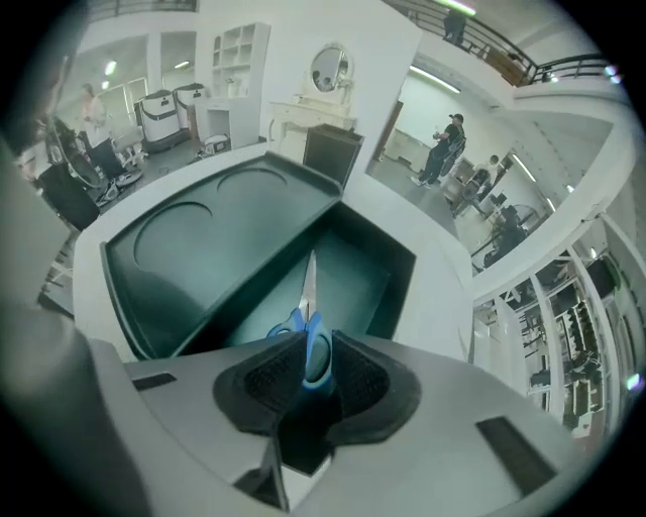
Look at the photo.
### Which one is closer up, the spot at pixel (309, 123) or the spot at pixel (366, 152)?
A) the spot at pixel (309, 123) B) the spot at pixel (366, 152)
A

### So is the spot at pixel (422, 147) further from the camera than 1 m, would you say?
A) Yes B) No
A

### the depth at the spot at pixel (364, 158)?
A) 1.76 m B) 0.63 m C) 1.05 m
A

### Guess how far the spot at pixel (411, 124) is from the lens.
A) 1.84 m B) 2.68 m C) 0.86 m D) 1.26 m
B

